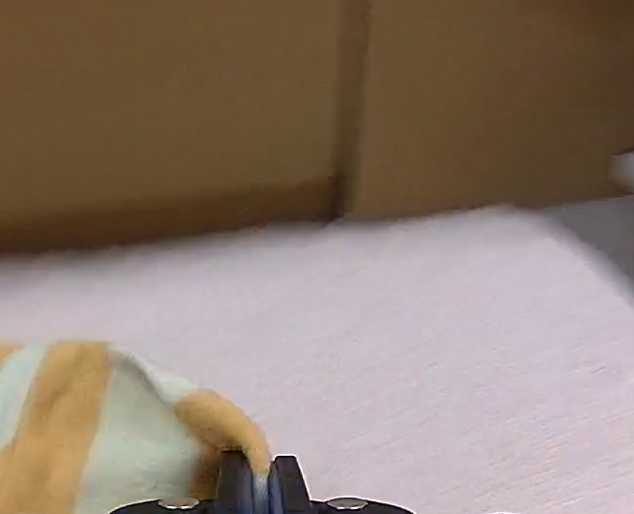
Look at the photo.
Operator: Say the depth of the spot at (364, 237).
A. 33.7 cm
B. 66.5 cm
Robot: A. 33.7 cm
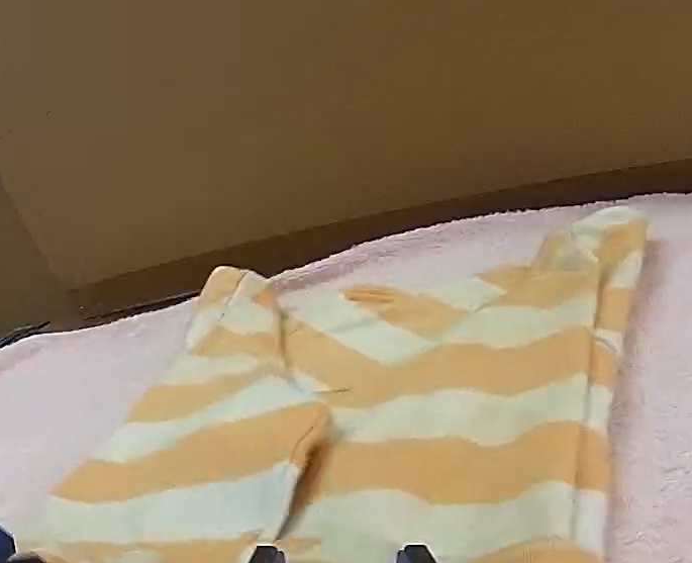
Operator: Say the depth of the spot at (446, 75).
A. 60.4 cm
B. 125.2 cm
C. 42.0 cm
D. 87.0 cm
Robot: C. 42.0 cm
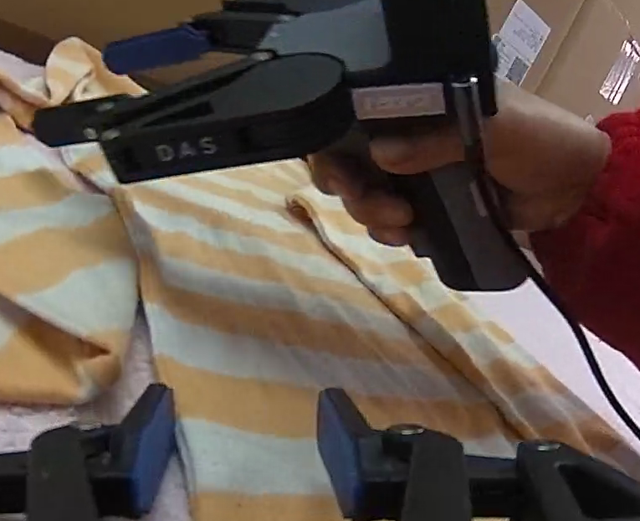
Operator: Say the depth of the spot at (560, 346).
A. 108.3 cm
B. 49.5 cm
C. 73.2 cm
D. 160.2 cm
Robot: B. 49.5 cm
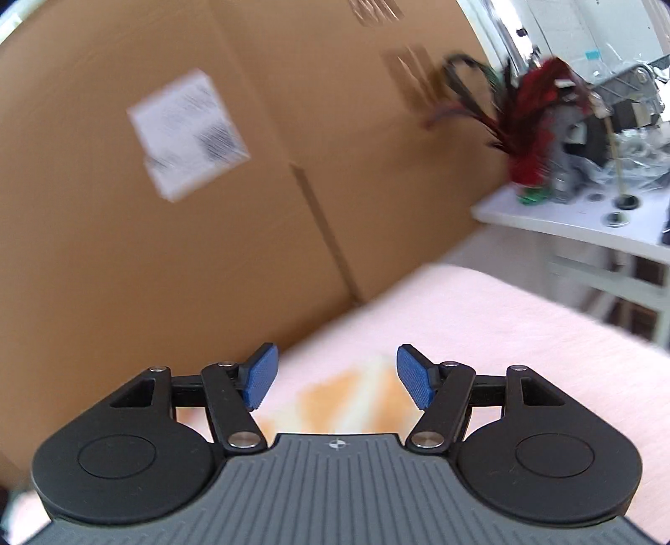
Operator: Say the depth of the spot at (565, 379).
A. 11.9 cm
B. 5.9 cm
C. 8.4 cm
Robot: A. 11.9 cm
